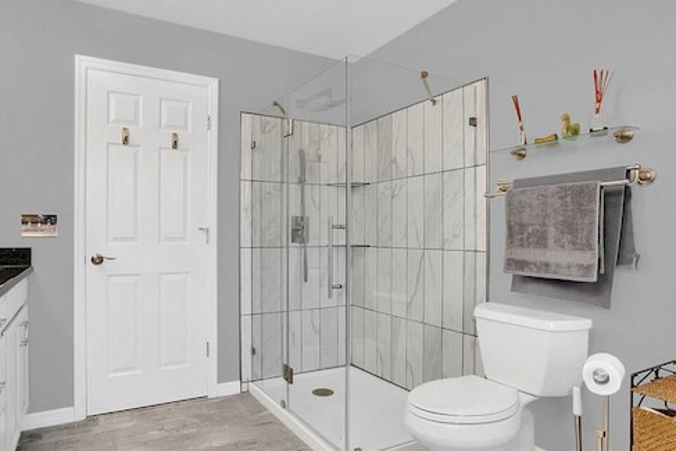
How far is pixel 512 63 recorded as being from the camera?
2.31m

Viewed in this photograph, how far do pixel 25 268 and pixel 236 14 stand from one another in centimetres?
189

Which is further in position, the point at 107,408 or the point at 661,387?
the point at 107,408

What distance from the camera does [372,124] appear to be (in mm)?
2680

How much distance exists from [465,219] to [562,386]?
93 centimetres

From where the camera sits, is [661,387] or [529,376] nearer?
[661,387]

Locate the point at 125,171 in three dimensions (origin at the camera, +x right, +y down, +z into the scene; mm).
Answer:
(-1285, -325, 2736)

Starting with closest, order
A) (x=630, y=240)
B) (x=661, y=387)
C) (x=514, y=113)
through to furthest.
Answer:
(x=661, y=387), (x=630, y=240), (x=514, y=113)

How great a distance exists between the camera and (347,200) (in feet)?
7.92

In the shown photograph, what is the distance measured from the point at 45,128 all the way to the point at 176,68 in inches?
33.5

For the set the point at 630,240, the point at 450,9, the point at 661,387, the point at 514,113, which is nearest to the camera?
the point at 661,387

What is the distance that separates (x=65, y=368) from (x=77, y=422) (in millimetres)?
317

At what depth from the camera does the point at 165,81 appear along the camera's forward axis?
9.41ft

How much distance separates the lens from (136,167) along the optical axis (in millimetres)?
2769

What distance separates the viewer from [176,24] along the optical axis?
2.90 metres

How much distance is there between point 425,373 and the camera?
2.61 m

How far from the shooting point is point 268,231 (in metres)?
2.94

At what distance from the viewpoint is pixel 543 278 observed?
82.0 inches

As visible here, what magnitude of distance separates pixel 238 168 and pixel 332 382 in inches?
59.9

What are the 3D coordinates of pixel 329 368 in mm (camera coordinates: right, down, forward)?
(-50, 800, 2541)

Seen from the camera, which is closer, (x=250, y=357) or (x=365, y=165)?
(x=365, y=165)

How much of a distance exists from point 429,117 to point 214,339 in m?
1.93

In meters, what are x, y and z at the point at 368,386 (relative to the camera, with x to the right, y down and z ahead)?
(0.17, 0.93, 2.64)
